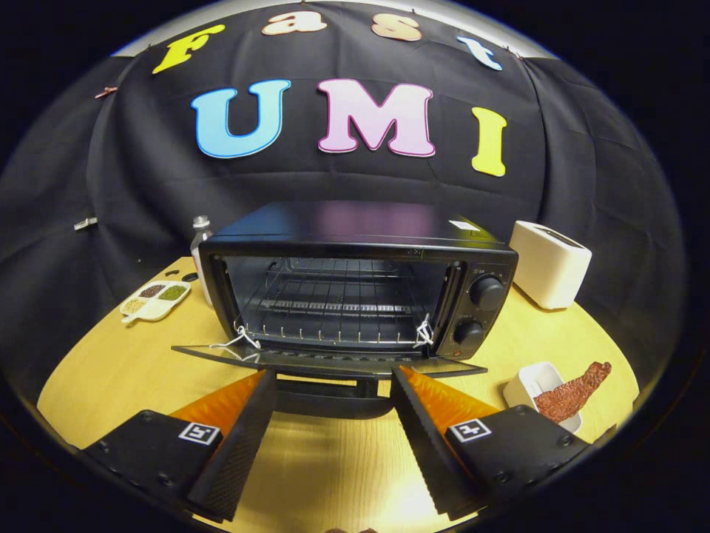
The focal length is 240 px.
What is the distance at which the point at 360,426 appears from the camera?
21.0 cm

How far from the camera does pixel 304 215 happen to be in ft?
0.986

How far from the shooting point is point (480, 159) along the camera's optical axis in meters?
0.680

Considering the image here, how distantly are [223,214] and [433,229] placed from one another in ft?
2.078

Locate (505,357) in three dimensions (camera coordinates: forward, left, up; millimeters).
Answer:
(301, -242, -158)

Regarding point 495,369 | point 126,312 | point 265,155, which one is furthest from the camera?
point 265,155

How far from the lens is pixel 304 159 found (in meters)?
0.629

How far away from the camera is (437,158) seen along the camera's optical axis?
66.9 centimetres

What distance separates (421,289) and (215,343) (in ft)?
1.066

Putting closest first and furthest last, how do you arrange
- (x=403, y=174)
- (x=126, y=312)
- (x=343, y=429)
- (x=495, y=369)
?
(x=343, y=429) < (x=495, y=369) < (x=126, y=312) < (x=403, y=174)

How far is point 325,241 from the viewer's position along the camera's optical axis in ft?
0.694

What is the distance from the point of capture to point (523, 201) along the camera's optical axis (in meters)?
0.771

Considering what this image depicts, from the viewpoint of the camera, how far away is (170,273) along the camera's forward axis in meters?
0.521

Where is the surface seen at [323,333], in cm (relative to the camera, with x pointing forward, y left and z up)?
(31.0, 4.1, -10.2)

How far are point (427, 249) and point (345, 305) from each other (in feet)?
0.616

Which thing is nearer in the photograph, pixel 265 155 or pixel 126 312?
pixel 126 312

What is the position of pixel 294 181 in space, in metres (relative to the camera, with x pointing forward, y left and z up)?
(0.654, 0.170, 0.286)

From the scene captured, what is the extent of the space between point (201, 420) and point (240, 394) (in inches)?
1.31

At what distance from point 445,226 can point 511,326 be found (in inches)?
10.99

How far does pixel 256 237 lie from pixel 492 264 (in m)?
0.235

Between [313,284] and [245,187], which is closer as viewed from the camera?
[313,284]

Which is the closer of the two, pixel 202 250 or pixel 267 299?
pixel 202 250

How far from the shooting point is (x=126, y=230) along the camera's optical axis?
20.60 inches
